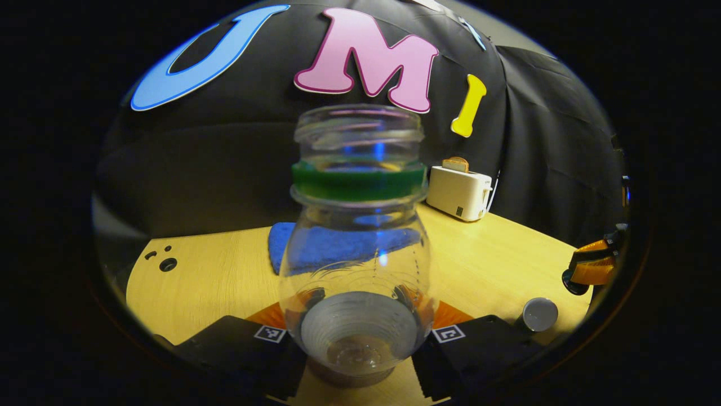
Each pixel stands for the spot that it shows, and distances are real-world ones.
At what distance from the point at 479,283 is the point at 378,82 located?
506mm

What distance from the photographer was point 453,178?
479mm

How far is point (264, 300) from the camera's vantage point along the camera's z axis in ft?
0.526

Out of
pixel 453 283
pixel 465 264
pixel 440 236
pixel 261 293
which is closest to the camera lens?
pixel 261 293

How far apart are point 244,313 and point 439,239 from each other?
35.5 cm

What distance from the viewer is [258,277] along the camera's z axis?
0.198m

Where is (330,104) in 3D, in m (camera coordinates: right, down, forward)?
(-0.074, -0.257, 0.339)

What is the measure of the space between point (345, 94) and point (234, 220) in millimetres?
414

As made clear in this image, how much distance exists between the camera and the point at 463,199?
460 millimetres

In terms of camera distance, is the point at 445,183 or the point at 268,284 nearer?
the point at 268,284

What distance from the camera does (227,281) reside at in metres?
0.167

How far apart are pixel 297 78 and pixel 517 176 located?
3.111 ft

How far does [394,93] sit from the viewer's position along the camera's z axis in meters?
0.367

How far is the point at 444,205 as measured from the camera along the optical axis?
51.8 cm

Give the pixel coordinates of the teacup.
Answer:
[539, 313]

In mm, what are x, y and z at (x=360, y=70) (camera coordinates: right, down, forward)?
(-8, -351, 302)

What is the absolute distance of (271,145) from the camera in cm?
33.2

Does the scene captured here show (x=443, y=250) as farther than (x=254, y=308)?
Yes
